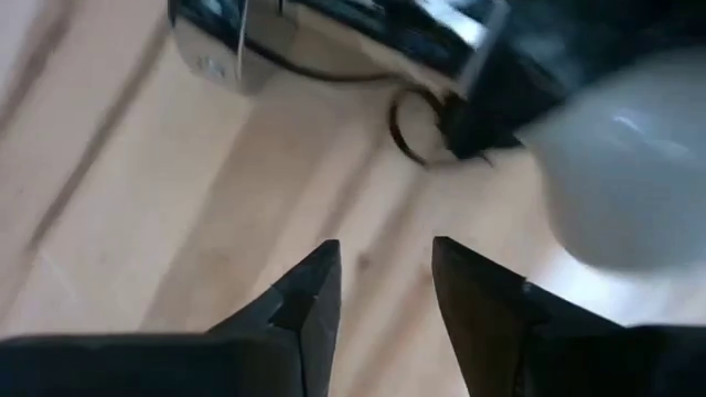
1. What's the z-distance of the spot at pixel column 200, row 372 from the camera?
3.5 cm from the camera.
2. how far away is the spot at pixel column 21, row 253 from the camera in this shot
Its depth is about 15.7 cm.
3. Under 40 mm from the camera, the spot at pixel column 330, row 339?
no
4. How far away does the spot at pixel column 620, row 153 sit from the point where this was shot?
The spot at pixel column 620, row 153 sits about 10.5 cm away.
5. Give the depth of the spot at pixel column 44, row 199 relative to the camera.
It's roughly 15.6 cm from the lens.
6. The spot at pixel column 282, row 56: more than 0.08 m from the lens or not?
yes
